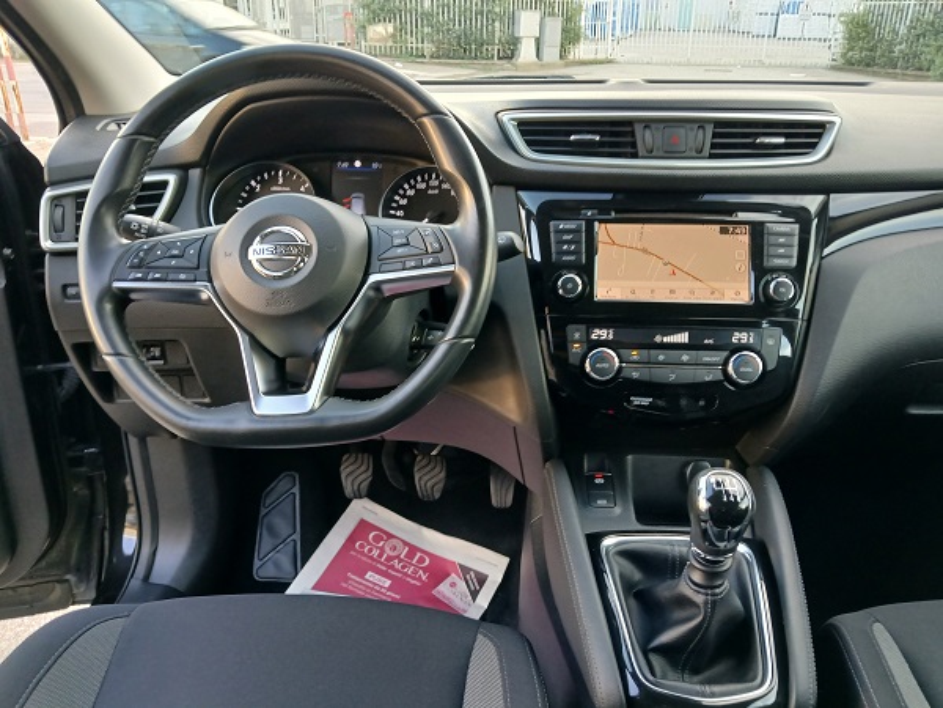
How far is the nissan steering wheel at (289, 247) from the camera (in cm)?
66.6
